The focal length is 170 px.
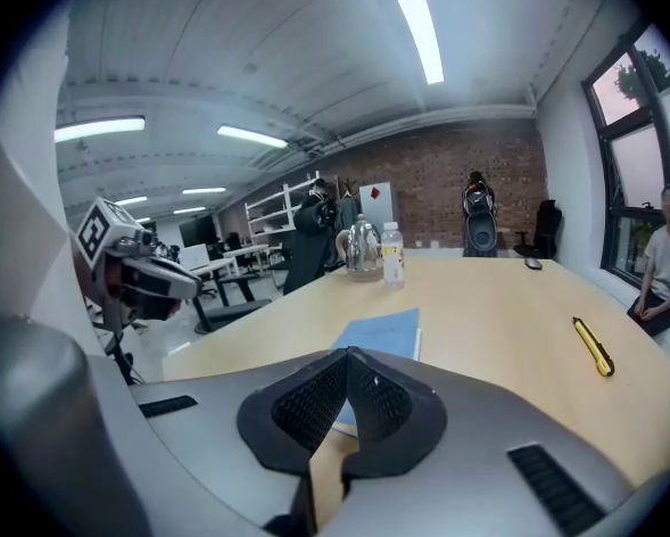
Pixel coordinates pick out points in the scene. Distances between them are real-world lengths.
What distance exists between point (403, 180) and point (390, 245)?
2886 millimetres

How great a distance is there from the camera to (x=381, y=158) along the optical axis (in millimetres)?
2788

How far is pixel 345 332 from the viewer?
0.325 meters

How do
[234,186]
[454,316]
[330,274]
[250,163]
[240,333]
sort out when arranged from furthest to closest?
[234,186] > [250,163] > [330,274] > [240,333] > [454,316]

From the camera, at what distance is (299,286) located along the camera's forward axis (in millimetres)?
953

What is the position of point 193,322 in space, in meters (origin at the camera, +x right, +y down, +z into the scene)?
(-2.000, 0.767, 2.024)

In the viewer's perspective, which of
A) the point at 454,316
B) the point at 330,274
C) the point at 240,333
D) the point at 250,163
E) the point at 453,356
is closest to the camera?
the point at 453,356

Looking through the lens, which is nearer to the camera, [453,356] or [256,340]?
[453,356]

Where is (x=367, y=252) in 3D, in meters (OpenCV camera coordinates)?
(0.115, -0.058, 0.590)

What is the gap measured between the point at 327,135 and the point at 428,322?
373.5 centimetres

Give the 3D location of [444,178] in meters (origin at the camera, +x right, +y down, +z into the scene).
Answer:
(1.790, -1.500, 2.321)

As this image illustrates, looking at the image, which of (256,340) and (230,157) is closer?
(256,340)

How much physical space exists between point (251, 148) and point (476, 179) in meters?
3.930

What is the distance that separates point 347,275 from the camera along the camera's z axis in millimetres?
701

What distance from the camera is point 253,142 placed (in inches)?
107.86

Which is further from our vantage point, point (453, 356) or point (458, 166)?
point (458, 166)

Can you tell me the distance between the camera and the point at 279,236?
3.965 metres

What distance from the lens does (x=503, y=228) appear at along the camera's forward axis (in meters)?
1.962

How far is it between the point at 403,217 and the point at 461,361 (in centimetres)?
308.3

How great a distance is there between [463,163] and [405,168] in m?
0.992

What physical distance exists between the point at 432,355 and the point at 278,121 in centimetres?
317.2

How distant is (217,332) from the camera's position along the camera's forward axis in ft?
1.281

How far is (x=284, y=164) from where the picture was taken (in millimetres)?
3555
